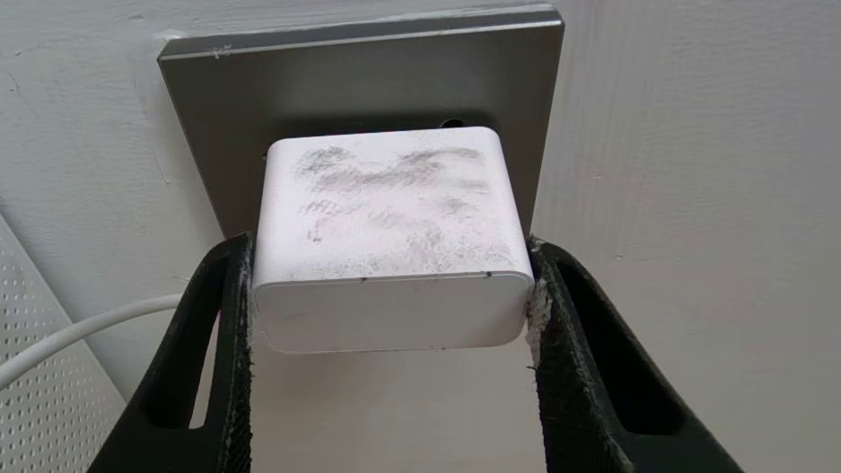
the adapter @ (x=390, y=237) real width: 0.06 m
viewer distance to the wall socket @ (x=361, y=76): 0.13 m
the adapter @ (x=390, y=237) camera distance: 0.12 m
